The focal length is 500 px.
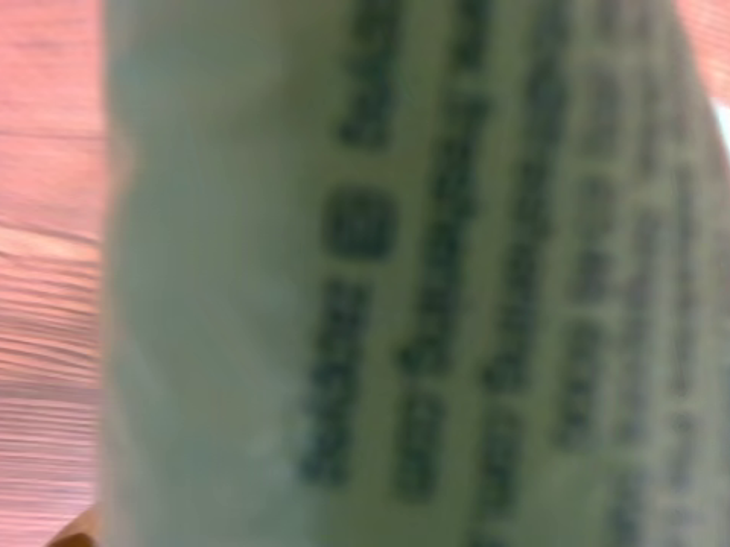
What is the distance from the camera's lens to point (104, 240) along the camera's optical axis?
0.223 m

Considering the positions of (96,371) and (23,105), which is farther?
(96,371)

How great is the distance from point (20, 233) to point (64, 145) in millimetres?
43

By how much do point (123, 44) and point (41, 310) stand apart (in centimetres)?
12.2

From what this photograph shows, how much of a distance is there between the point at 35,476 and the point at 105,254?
11.2 cm

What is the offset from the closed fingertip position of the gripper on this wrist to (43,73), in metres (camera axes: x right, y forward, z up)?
(-0.136, 0.113, 0.117)

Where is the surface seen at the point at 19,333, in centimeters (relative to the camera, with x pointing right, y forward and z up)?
(-15.4, 22.4, -2.7)

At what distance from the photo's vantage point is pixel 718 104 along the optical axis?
26.7cm

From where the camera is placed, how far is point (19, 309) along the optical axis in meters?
0.222

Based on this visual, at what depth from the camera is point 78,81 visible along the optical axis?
0.692 ft

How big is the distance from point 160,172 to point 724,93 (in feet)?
0.986

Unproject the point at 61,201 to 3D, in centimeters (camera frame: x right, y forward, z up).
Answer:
(-13.2, 21.8, 3.1)

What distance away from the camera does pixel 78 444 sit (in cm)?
23.6

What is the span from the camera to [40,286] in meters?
0.222

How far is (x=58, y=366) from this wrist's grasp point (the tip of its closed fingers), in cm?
19.6

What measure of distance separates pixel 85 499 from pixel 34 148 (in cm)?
16.6

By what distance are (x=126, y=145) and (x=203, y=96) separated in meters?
0.040

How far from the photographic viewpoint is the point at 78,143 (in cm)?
21.5

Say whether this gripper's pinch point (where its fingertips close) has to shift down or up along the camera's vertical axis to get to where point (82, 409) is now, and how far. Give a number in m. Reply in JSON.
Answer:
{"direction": "down", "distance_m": 0.030}

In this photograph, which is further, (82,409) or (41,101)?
(82,409)

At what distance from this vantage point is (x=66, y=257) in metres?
0.222

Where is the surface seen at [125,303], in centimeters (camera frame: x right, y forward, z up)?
(-10.6, 22.2, -1.3)

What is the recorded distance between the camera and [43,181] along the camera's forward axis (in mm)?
215
